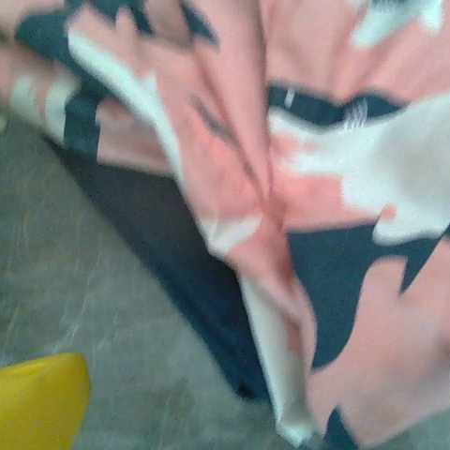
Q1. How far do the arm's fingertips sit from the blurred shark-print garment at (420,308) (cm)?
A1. About 4.4 centimeters.

